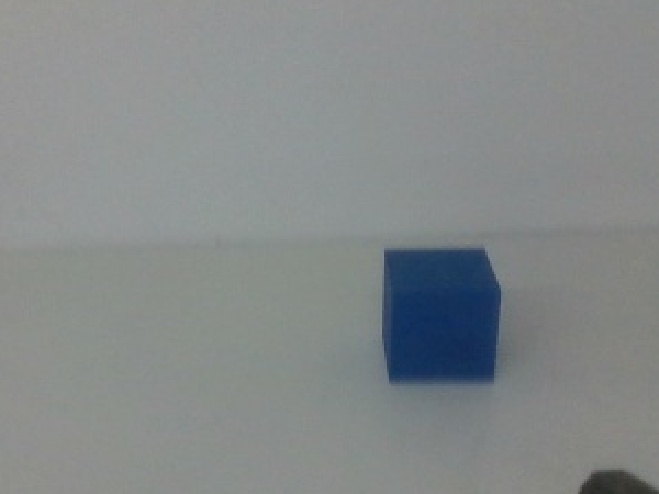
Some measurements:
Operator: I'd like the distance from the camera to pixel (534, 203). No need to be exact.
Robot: 25 inches.
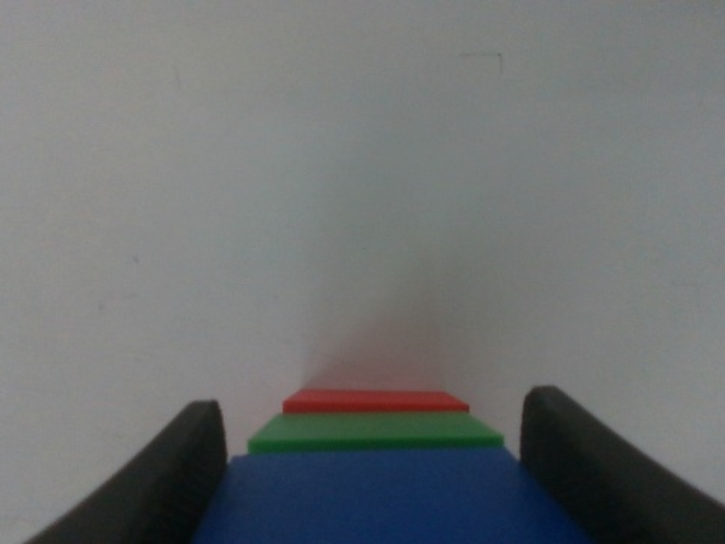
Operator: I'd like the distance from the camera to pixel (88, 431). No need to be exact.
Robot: 9 inches.
